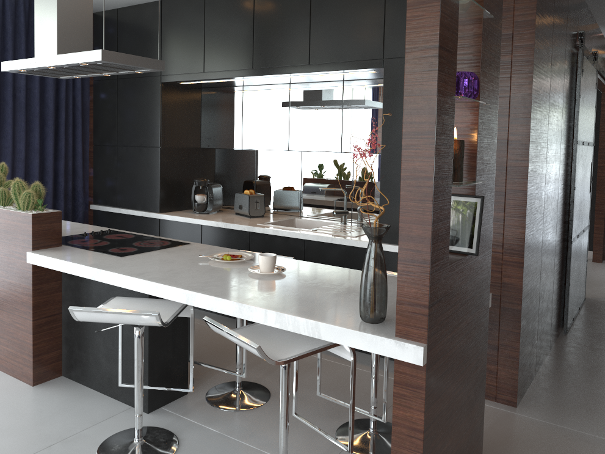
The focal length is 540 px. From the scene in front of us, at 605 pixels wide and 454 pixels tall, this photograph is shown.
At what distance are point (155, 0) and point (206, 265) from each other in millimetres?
2759

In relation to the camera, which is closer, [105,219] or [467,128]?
[467,128]

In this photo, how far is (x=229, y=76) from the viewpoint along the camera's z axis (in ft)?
13.2

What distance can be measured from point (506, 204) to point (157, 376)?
6.66ft

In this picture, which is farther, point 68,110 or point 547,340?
point 68,110

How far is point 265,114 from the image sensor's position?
446 cm

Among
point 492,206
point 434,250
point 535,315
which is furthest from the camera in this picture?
point 535,315

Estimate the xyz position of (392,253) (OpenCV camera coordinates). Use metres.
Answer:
(0.57, 0.16, 3.43)

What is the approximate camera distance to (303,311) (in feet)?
6.64

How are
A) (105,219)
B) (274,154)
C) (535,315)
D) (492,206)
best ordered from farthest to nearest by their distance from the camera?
(105,219)
(274,154)
(535,315)
(492,206)

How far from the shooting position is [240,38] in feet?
12.9

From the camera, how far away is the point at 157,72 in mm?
4455

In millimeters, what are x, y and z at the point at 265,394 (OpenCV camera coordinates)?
(-200, 908, 3043)

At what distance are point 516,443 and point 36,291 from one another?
2.59 metres

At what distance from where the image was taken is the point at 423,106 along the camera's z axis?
1.64 meters

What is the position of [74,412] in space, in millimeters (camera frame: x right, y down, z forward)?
(-1147, 929, 2814)

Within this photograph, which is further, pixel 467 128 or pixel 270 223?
pixel 270 223

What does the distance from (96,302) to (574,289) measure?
11.7 feet

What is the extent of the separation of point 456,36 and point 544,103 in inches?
61.6

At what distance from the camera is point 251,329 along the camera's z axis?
2.20 metres

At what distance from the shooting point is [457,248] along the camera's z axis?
2057 millimetres

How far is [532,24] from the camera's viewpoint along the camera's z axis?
8.80ft

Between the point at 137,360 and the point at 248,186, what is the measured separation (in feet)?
8.69
